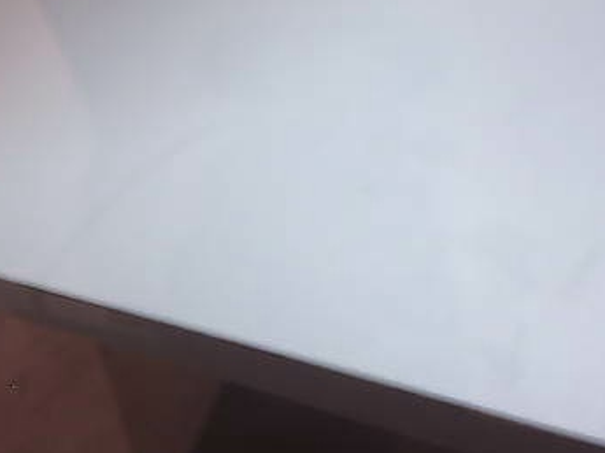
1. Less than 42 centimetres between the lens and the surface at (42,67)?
Yes
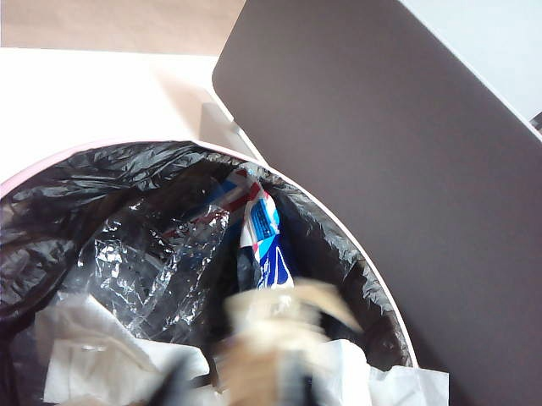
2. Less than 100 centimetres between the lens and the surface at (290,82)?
Yes
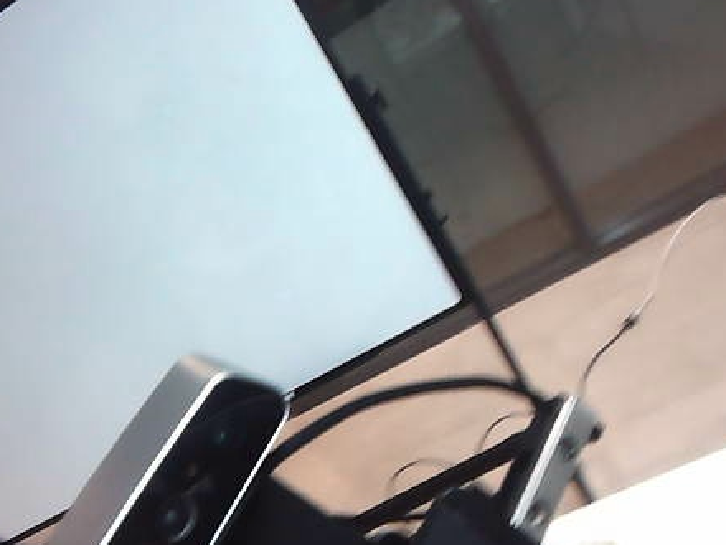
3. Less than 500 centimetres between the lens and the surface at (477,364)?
Yes
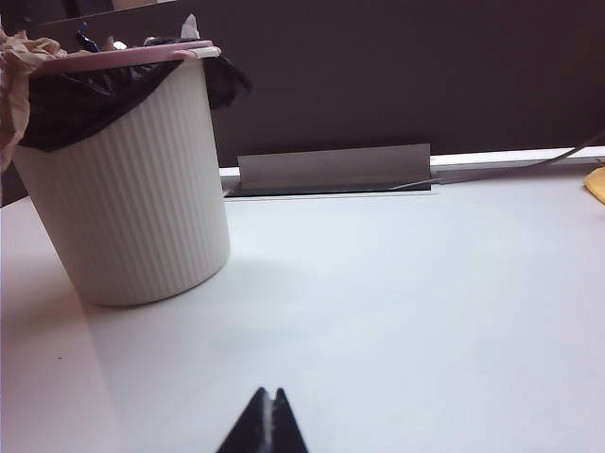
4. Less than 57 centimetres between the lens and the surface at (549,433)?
Yes
